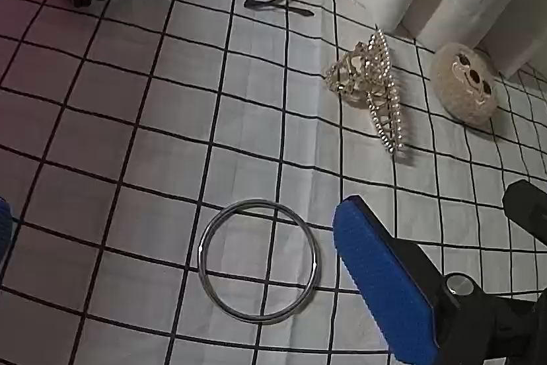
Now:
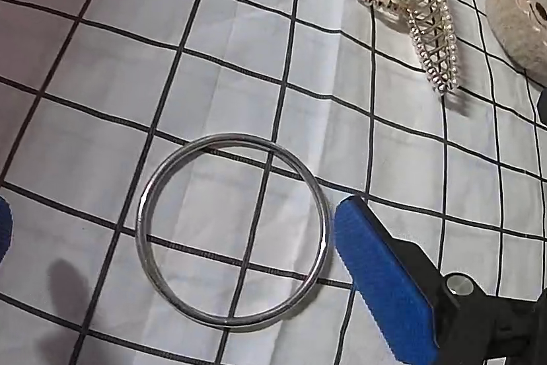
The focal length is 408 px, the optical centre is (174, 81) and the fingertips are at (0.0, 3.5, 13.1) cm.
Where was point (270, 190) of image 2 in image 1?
[277, 234]
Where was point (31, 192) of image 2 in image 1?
[127, 252]
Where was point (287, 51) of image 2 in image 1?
[281, 137]
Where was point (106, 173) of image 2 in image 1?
[172, 234]
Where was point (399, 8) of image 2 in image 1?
[360, 92]
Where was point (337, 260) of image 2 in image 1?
[324, 274]
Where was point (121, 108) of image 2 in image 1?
[176, 189]
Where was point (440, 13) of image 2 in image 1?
[391, 92]
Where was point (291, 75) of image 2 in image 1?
[284, 154]
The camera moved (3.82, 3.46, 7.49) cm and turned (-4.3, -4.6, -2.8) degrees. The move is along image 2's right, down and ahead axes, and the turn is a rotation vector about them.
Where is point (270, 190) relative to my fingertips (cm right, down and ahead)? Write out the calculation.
In image 1: (277, 234)
Lens distortion: too large to triangulate
Depth ≈ 14.8 cm
Right of the camera ≈ 3.6 cm
Down from the camera ≈ 4.1 cm
From the fingertips = (right, down, depth) − fingertips = (3.6, 4.1, 14.8) − (0.0, 3.5, 13.1) = (3.6, 0.6, 1.7) cm
Would closing now pinch that exact spot? maybe
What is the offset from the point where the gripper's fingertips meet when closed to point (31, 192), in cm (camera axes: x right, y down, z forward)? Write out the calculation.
In image 1: (127, 252)
Lens distortion: noticeable, but triangulation still works here
Without the rotation = (127, 252) rotated by (4.3, 4.6, 2.8) degrees = (154, 214)
Shift in x = 154 − 31 = 123 px
Pixels from centre = 154 − 174 = -20 px
Depth = (focal length × move right − pixels from centre × move ahead) ÷ shift = (408 × 3.82 − (-20) × 7.49) ÷ 123 = (1558.56 − (-149.8)) ÷ 123 = 1708.36 ÷ 123 = 13.9 cm
Right of the camera ≈ -5.2 cm
Down from the camera ≈ 4.1 cm
From the fingertips = (right, down, depth) − fingertips = (-5.2, 4.1, 13.9) − (0.0, 3.5, 13.1) = (-5.2, 0.6, 0.8) cm
Would closing now pinch that exact spot? no
